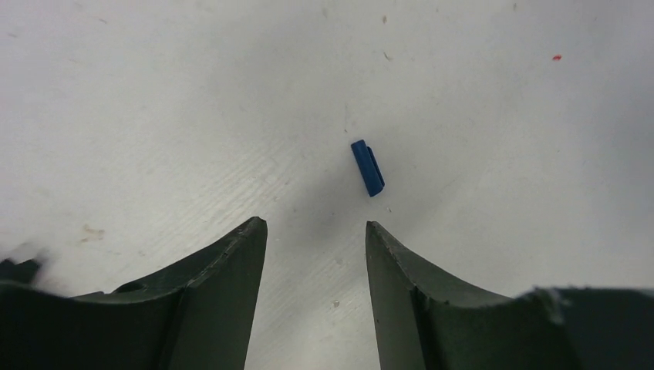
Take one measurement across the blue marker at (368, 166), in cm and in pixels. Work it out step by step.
Real size ~ 4.0 cm
Opposite edges: (358, 141), (378, 192)
Size in pixels = sqrt((378 - 358)**2 + (192 - 141)**2) = 55 px
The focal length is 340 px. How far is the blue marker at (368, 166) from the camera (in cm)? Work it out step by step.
Depth = focal length * real size / size in pixels = 340 * 4.0 / 55 = 24.7 cm
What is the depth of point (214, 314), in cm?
8.4
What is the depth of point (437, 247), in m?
0.254
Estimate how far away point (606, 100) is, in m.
0.261
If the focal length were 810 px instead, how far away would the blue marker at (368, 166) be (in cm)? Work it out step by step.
Depth = focal length * real size / size in pixels = 810 * 4.0 / 55 = 58.9 cm
